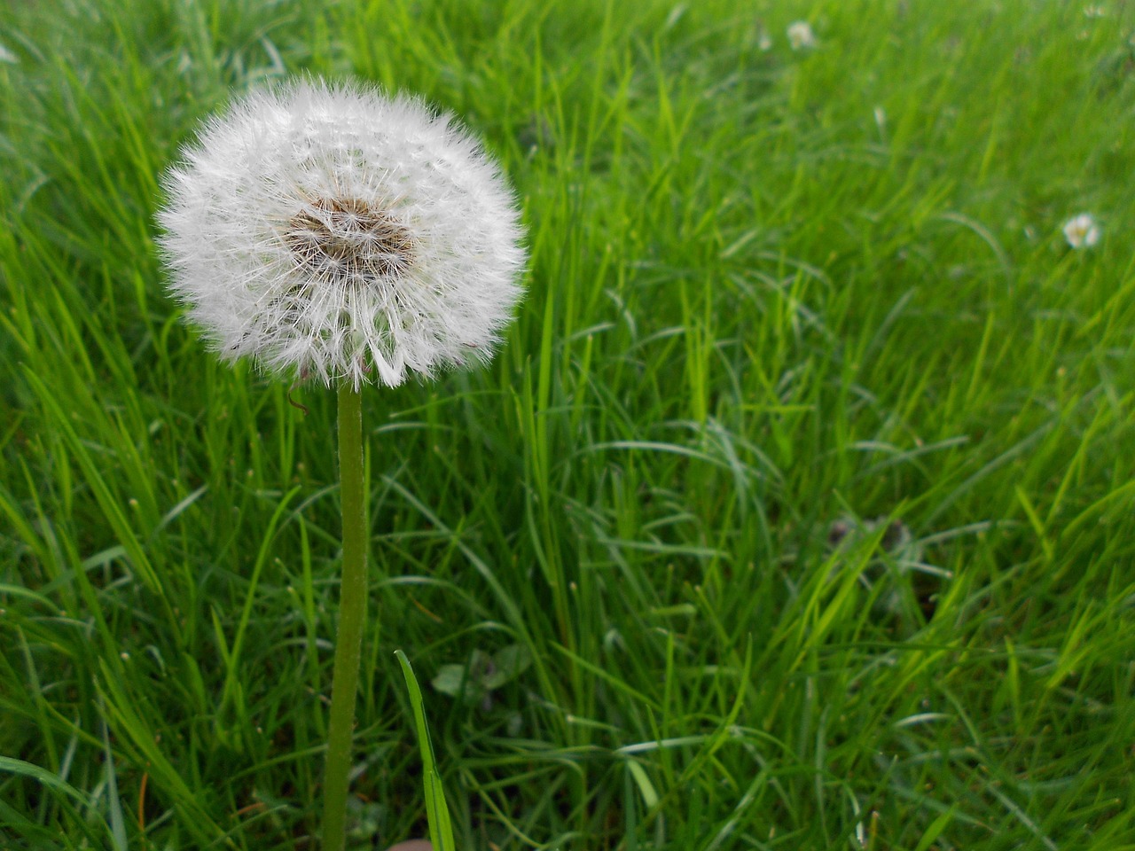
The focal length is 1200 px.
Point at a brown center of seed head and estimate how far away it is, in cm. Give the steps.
Pixel: (348, 242)
Endpoints: (285, 230), (412, 254)
Apparent span = sqrt((412 - 285)**2 + (254 - 230)**2) = 129 px
Actual span ~ 1.7 cm
Distance from the camera = focal length * actual span / apparent span = 1200 * 1.7 / 129 = 15.8 cm
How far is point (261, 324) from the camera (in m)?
0.152
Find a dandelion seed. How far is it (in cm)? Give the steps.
Pixel: (343, 238)
Endpoints: (166, 190), (517, 278)
Apparent span = sqrt((517 - 166)**2 + (278 - 190)**2) = 362 px
Actual span ~ 4.7 cm
Distance from the camera = focal length * actual span / apparent span = 1200 * 4.7 / 362 = 15.6 cm
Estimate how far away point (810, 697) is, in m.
0.188
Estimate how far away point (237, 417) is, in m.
0.207
